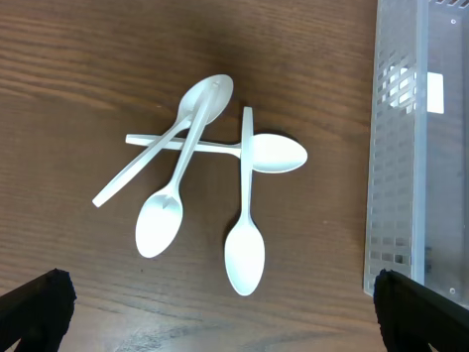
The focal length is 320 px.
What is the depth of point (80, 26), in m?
0.314
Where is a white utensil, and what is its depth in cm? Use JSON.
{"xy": [281, 155], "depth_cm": 30.1}
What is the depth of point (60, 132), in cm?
29.5
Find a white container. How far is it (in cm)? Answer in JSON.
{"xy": [450, 222], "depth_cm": 31.8}
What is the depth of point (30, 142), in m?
0.291
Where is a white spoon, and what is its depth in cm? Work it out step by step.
Position in the image: (245, 243)
Edges: (244, 109), (244, 294)
Apparent span = 294 - 109 = 185 px
Actual span ≈ 16.7 cm
Depth = focal length * actual span / apparent span = 320 * 16.7 / 185 = 28.9 cm
